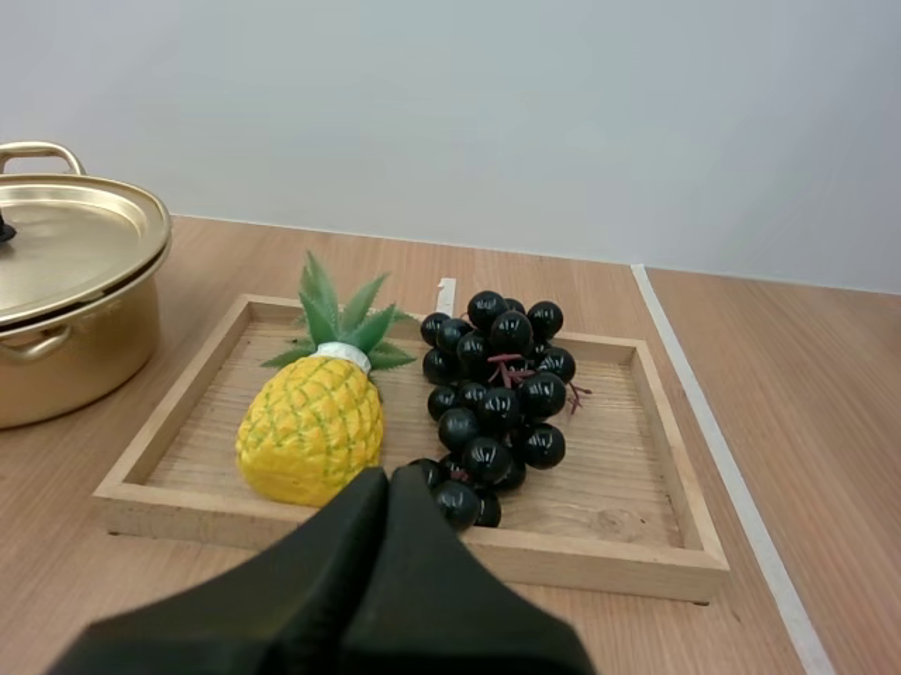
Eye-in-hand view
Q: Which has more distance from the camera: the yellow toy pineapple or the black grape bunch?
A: The black grape bunch
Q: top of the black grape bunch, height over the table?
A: 6.8 centimeters
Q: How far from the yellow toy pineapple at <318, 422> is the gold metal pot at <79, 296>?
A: 13.1 centimeters
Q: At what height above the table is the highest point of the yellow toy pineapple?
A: 6.6 centimeters
